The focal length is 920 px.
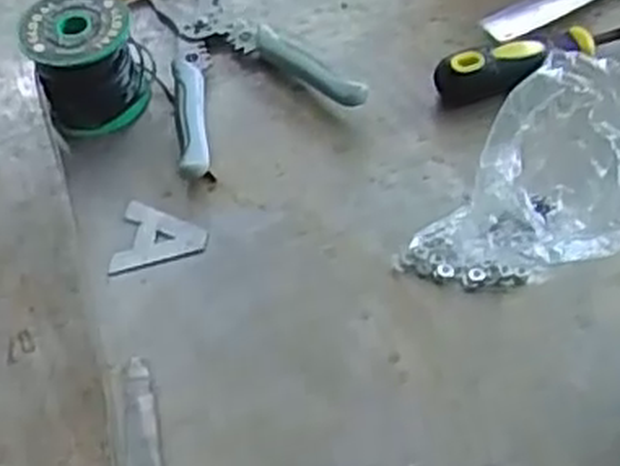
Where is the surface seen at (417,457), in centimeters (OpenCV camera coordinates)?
(5.3, 11.1, 46.3)

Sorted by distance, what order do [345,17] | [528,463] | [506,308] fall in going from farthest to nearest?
[345,17] > [506,308] > [528,463]

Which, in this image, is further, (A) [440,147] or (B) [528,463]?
(A) [440,147]

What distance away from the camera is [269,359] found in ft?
1.65

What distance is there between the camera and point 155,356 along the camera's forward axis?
508 mm

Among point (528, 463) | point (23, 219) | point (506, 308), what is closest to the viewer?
point (528, 463)

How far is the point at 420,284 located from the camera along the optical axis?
52.5 cm

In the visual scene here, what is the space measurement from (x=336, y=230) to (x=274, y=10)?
0.712 ft

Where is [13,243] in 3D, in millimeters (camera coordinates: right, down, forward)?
(-177, 6, 556)

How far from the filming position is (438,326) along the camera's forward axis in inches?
20.04

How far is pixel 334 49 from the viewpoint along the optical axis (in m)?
0.65

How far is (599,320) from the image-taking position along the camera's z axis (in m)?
0.50

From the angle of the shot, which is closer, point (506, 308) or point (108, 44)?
point (506, 308)

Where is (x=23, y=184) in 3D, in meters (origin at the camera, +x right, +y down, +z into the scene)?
(-0.180, -0.030, 0.583)

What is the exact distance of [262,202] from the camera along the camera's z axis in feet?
1.85

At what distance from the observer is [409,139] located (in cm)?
59.1

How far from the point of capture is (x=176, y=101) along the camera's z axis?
607 millimetres

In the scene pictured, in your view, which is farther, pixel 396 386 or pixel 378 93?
pixel 378 93

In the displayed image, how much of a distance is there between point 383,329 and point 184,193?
0.16m

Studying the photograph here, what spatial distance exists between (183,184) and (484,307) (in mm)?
203

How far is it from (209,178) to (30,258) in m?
0.12

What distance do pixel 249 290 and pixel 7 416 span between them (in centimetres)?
14.5

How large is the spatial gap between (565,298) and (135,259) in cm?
24.7
